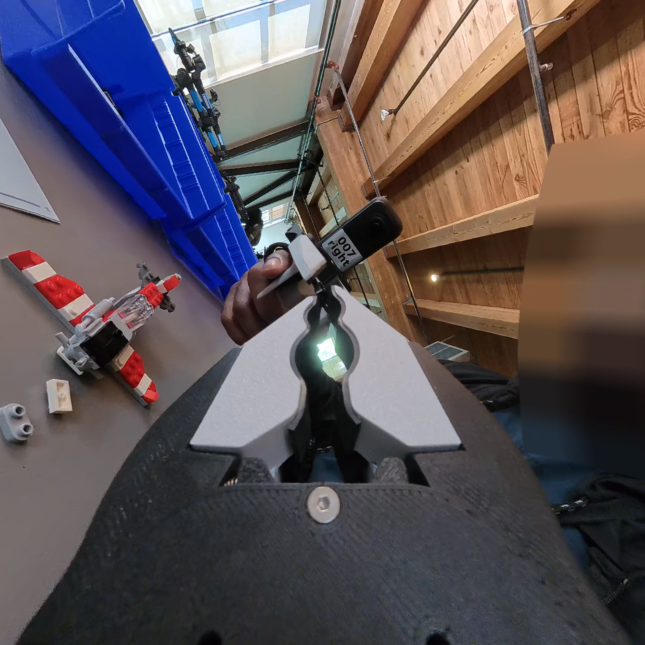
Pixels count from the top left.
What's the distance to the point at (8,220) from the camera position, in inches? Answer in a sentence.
From the viewpoint of this photo, the point at (8,220) is 5.9 inches away.
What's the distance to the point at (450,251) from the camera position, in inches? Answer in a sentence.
From the viewpoint of this photo, the point at (450,251) is 157.6 inches away.
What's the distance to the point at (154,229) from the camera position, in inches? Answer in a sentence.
From the viewpoint of this photo, the point at (154,229) is 14.8 inches away.
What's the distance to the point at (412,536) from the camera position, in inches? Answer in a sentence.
From the viewpoint of this photo, the point at (412,536) is 1.8 inches away.
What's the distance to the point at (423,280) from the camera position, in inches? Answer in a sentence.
From the viewpoint of this photo, the point at (423,280) is 195.7 inches away.
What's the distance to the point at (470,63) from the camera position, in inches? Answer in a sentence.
From the viewpoint of this photo, the point at (470,63) is 102.0 inches away.
